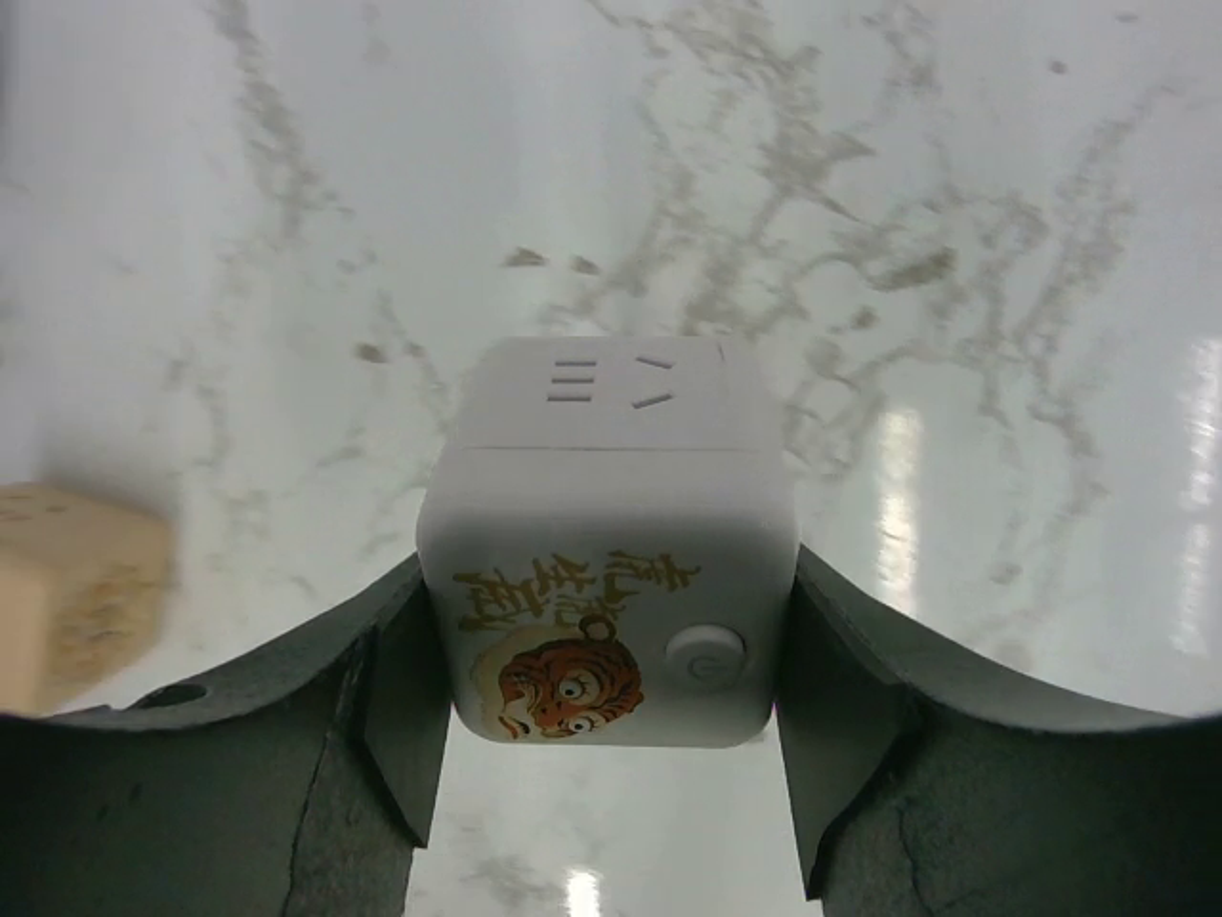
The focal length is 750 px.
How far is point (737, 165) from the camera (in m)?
0.236
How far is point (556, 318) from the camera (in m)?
0.249
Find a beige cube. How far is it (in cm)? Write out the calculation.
Location: (83, 562)
Endpoints: (85, 497), (85, 688)
Apparent span = 688 − 497 = 191 px
Actual span ≈ 6.5 cm
Distance = focal length × actual span ÷ apparent span = 750 × 6.5 ÷ 191 = 25.5 cm
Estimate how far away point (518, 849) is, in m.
0.283
